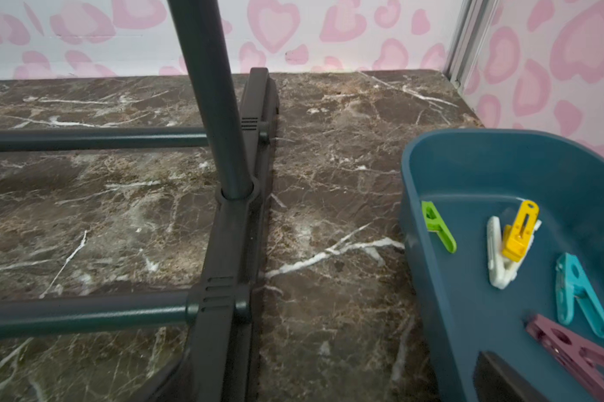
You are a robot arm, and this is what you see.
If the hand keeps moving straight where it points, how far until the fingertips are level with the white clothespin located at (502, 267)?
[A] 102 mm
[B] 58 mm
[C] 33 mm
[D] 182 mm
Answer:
[A]
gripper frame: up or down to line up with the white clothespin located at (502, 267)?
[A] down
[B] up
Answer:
[A]
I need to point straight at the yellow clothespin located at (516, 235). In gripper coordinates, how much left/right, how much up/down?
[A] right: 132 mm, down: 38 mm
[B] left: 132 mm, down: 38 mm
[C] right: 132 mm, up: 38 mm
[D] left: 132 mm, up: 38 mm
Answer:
[A]
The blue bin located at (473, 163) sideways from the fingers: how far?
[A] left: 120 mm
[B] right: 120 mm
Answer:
[B]
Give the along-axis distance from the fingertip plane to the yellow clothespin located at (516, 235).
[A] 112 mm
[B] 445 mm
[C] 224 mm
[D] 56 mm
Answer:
[A]
